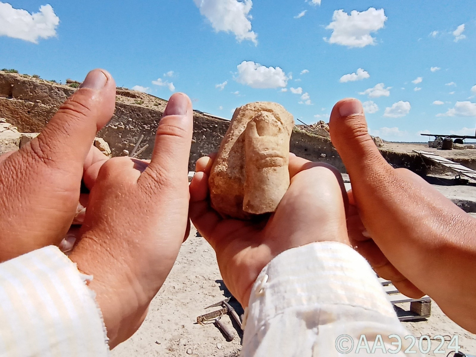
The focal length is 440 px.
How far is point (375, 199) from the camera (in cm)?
39.4
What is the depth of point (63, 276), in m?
0.273
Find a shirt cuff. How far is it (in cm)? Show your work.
Position in the image: (317, 286)
Opposite edges: (251, 291), (377, 282)
Apparent size = √((377 - 251)² + (291 - 282)²) = 126 px
Real size ≈ 8.5 cm
Depth = focal length · real size / apparent size = 440 · 8.5 / 126 = 29.7 cm
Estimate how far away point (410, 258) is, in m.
0.379
